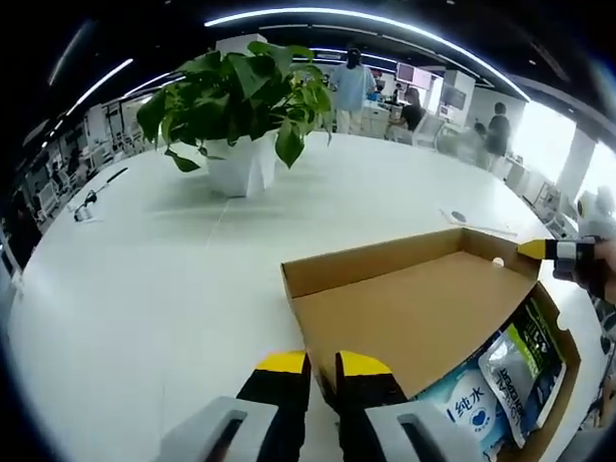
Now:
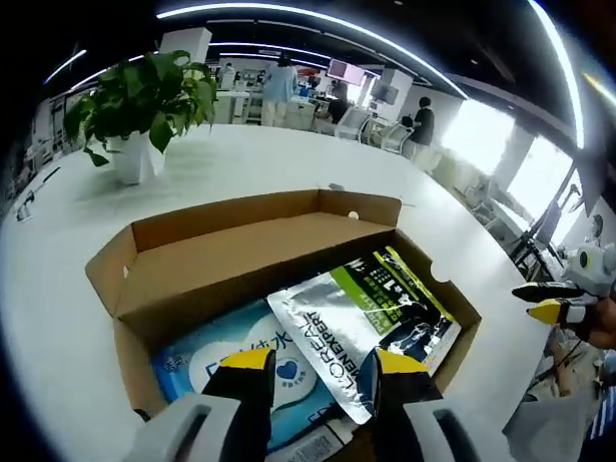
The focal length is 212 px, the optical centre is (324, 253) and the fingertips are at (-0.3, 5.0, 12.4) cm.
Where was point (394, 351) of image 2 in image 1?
[539, 393]
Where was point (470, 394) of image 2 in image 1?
out of view
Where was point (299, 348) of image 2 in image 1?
[497, 401]
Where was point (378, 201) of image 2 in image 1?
[522, 251]
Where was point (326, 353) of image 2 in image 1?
[509, 400]
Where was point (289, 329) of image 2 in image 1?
[492, 385]
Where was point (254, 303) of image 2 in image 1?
[459, 366]
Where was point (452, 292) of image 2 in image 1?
[568, 338]
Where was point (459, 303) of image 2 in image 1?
[570, 347]
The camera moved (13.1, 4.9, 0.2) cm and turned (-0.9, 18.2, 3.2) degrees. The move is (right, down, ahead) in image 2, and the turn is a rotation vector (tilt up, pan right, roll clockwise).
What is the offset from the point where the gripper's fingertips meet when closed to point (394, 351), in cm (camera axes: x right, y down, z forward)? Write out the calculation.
Match in image 1: (539, 393)
Lens distortion: too large to triangulate
Depth by eye ~ 15.2 cm
Right of the camera ~ 5.7 cm
Down from the camera ~ 8.0 cm
Offset = (right, down, depth) - fingertips = (5.7, 8.0, 15.2) - (-0.3, 5.0, 12.4) = (6.0, 3.0, 2.8) cm
Is that point where the fingertips would close? no
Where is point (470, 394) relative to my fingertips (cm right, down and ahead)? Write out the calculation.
Match in image 1: out of view, so can't triangulate
Depth by eye ~ 19.2 cm
Right of the camera ~ 20.5 cm
Down from the camera ~ 19.8 cm
Offset = (right, down, depth) - fingertips = (20.5, 19.8, 19.2) - (-0.3, 5.0, 12.4) = (20.8, 14.8, 6.8) cm
Is that point where the fingertips would close? no
